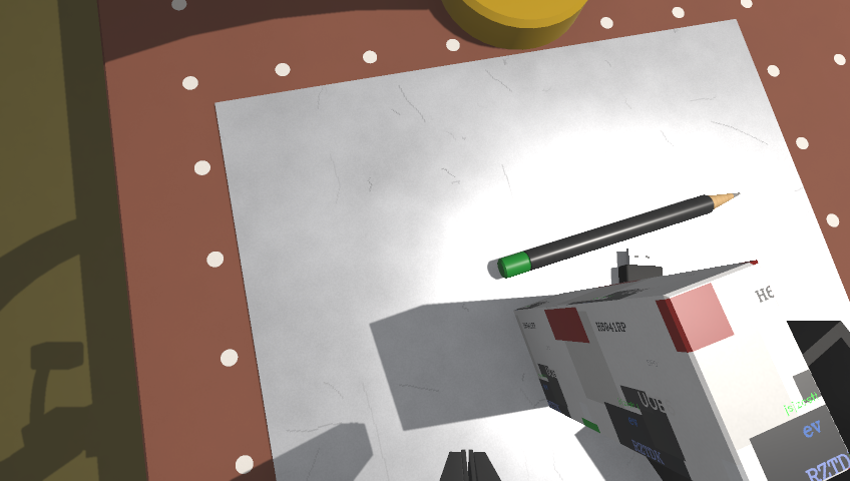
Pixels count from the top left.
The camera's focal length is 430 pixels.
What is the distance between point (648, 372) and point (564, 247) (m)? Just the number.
0.105
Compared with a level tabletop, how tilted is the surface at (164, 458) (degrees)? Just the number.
0
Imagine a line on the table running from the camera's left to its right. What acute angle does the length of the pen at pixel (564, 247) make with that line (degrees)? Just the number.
18
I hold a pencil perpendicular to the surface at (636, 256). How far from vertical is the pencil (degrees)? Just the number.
0
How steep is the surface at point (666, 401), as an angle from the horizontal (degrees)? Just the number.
90
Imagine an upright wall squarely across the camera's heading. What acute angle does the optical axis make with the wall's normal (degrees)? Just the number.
78
